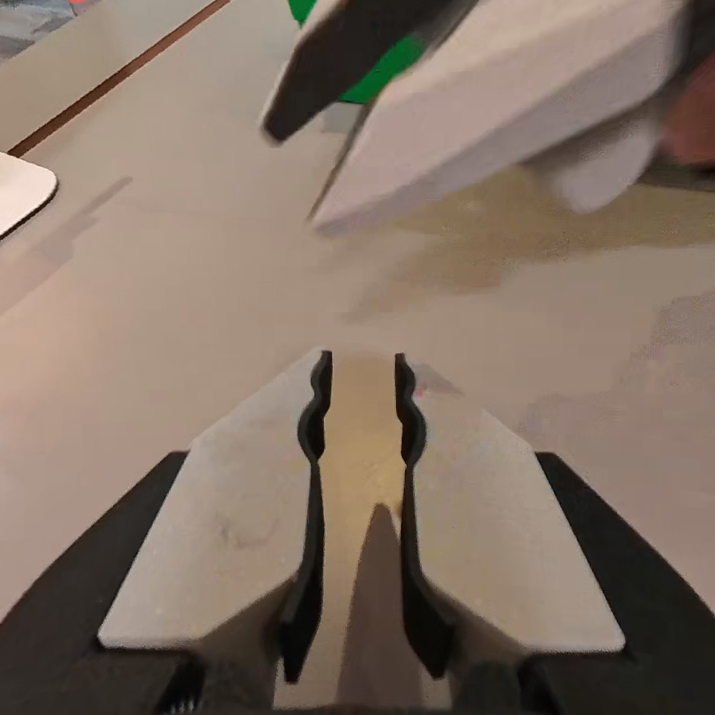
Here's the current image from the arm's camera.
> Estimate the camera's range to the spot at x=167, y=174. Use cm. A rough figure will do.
The depth is 35 centimetres.
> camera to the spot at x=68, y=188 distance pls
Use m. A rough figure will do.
Approximately 0.36 metres.
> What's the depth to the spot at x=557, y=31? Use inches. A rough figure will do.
Estimated at 3 inches.
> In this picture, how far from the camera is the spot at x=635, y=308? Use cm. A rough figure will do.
The camera is 22 centimetres from the spot at x=635, y=308.
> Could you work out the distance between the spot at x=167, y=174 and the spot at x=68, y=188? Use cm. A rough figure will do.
Around 7 centimetres.
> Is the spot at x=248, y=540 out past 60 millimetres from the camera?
Yes
